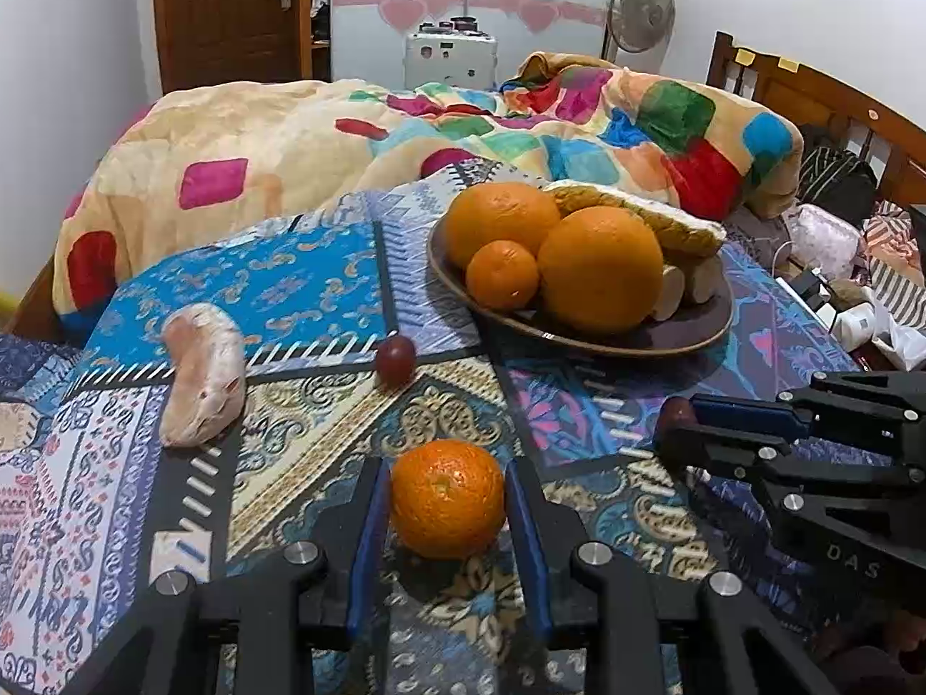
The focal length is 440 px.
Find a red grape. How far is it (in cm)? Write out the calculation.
Position in the image: (395, 360)
Edge pixels: (395, 334), (395, 387)
Size in the image = 387 - 334 = 53 px
True size: about 2.5 cm
Distance from the camera = focal length * true size / size in the image = 440 * 2.5 / 53 = 20.8 cm
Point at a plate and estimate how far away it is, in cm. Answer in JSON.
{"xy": [692, 328], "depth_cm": 21.7}
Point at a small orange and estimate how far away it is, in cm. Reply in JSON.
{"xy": [446, 512], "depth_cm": 11.4}
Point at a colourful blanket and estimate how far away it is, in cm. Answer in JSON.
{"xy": [216, 160], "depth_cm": 47.9}
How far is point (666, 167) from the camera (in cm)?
58.4
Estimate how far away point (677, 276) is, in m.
0.219
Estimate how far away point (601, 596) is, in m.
0.067
